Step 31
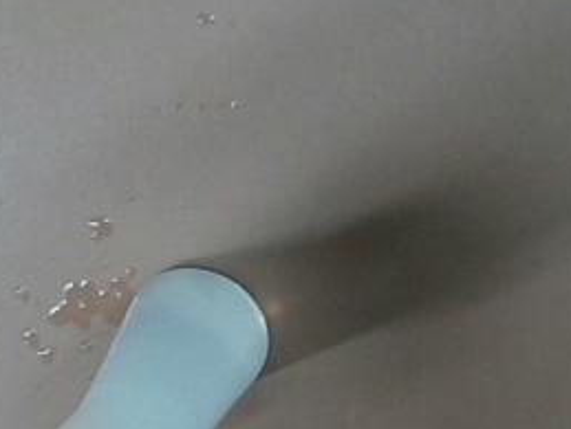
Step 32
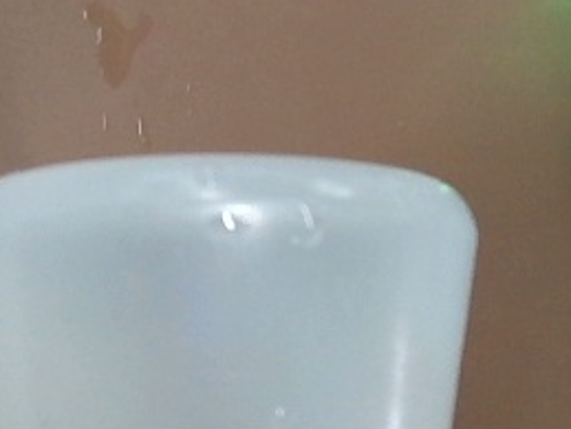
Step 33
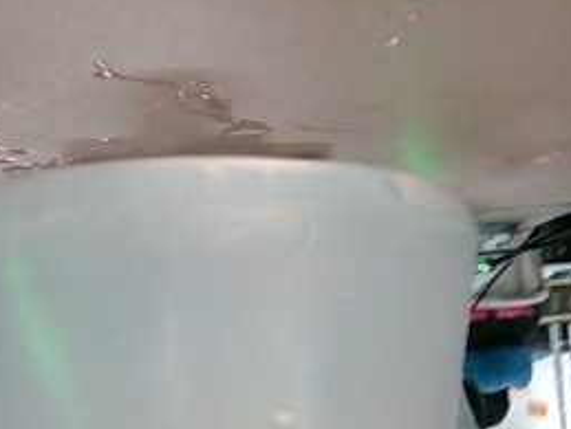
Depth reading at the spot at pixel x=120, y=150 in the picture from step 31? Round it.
40 centimeters.
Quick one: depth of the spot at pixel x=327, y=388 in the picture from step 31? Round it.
42 centimeters.
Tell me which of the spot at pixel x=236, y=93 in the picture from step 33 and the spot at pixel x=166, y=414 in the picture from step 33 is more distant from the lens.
The spot at pixel x=236, y=93 in the picture from step 33.
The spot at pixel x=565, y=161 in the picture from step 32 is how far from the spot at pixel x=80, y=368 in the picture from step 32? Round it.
51 centimeters.
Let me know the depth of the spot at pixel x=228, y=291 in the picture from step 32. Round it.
11 centimeters.
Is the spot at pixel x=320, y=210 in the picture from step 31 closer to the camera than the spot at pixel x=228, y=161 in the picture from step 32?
No.
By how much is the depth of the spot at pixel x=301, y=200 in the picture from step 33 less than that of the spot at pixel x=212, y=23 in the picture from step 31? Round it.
26 centimeters.
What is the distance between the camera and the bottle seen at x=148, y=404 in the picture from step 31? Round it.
32 centimeters.
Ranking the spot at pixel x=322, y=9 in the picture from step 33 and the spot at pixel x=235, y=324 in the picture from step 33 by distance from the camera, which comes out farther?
The spot at pixel x=322, y=9 in the picture from step 33.
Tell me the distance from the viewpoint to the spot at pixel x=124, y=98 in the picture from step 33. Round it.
50 centimeters.
